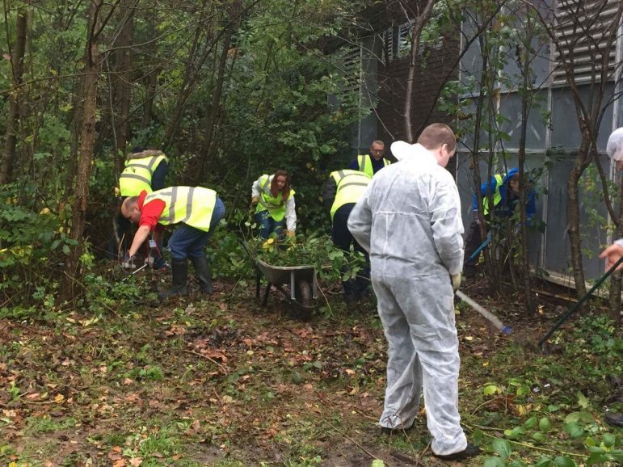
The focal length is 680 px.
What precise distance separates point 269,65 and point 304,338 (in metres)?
6.78

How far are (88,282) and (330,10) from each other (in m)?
6.52

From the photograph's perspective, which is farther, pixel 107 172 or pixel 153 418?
pixel 107 172

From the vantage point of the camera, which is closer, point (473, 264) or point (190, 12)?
point (473, 264)

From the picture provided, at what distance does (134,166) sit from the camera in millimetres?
8766

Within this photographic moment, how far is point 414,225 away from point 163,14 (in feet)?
23.7

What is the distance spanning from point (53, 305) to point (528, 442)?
4492 mm

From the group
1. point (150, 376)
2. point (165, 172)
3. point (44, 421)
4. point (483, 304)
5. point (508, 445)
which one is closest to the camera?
point (508, 445)

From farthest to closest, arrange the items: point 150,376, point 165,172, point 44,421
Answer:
point 165,172 > point 150,376 > point 44,421

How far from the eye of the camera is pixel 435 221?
12.5 ft

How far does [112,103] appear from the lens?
401 inches

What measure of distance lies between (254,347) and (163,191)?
7.04 ft

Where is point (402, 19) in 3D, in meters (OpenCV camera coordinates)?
(1.57, -3.71, 11.77)

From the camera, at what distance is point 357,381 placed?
5359 mm

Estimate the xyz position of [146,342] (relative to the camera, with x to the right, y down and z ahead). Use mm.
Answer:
(-1460, 970, 6004)

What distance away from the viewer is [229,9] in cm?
1051

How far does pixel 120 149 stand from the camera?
9.86m

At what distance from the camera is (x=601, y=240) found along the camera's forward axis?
281 inches

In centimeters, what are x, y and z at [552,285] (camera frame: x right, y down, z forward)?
(278, 60, 783)

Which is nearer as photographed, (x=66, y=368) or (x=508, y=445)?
(x=508, y=445)

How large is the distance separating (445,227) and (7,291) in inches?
184

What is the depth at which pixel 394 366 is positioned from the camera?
4.23 m

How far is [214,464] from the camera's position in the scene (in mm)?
3848
